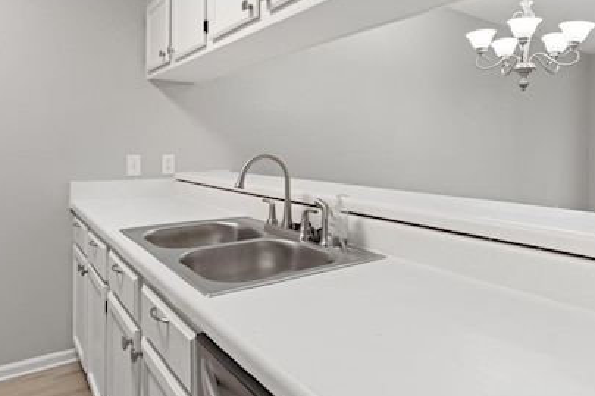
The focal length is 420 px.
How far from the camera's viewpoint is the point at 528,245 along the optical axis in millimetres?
972

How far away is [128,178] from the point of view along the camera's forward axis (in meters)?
2.50

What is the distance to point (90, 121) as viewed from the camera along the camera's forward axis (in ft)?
7.77

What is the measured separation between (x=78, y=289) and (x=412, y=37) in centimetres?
310

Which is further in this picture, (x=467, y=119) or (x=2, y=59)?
(x=467, y=119)

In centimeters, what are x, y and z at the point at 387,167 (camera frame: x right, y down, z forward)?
(73, -26, 346)

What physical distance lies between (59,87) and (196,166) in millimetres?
888

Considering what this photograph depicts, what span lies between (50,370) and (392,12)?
97.8 inches

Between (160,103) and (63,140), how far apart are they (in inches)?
22.8

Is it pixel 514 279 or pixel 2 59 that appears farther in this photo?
pixel 2 59

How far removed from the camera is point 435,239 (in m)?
1.16

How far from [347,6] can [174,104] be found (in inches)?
65.9

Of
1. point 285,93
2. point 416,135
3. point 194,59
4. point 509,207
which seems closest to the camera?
point 509,207

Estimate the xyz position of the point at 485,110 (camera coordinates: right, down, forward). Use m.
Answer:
(1.87, -0.88, 4.21)

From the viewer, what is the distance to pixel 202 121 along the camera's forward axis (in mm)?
2672

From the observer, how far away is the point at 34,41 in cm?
218

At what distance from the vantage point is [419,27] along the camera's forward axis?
3588 millimetres

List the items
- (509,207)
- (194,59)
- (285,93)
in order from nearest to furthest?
(509,207) → (194,59) → (285,93)

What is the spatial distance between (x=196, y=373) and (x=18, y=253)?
1.87 meters

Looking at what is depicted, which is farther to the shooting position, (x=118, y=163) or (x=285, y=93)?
(x=285, y=93)

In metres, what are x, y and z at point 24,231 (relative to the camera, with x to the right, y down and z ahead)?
(-1.47, 0.17, 2.28)

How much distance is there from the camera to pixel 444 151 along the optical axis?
3852 mm

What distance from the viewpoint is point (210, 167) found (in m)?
2.73
